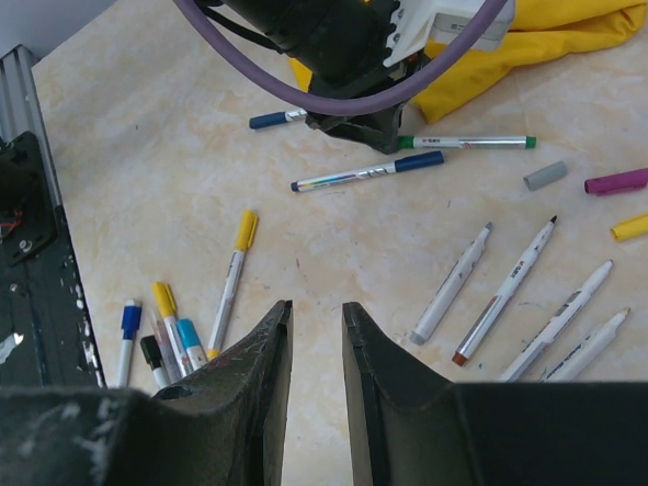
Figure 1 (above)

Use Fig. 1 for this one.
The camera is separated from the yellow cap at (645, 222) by 296 mm.
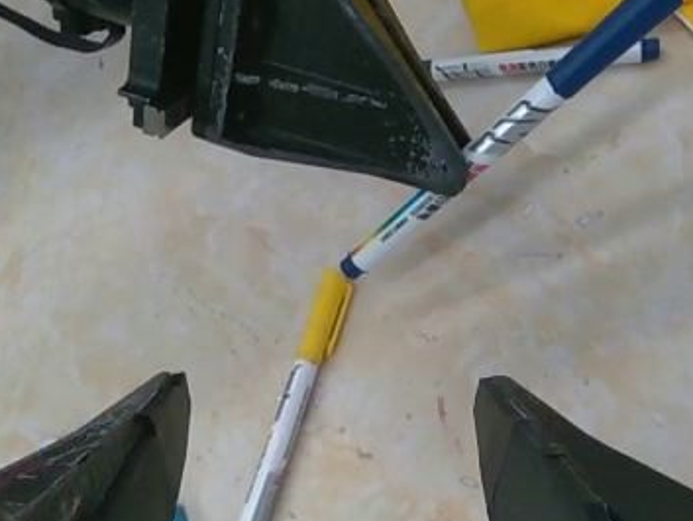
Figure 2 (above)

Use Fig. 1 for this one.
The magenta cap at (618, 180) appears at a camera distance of 311 mm.
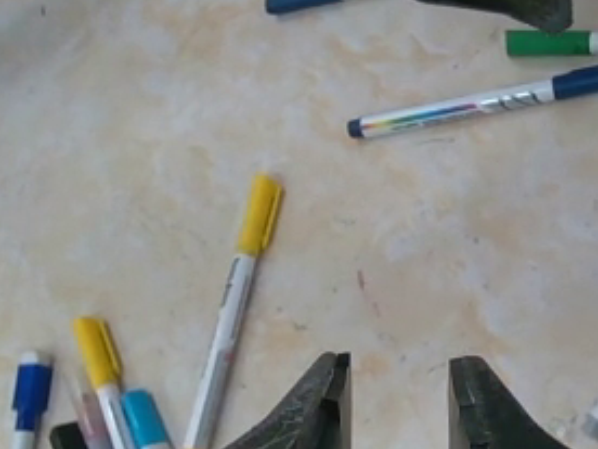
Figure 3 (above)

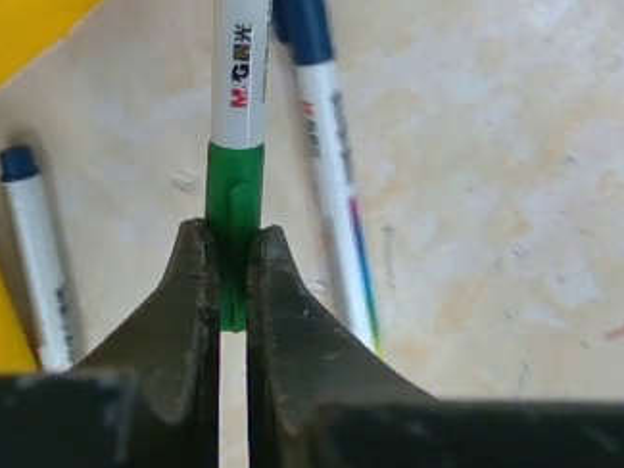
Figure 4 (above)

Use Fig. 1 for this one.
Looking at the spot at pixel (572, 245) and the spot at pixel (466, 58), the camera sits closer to the spot at pixel (572, 245).
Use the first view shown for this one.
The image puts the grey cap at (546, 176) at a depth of 333 mm.
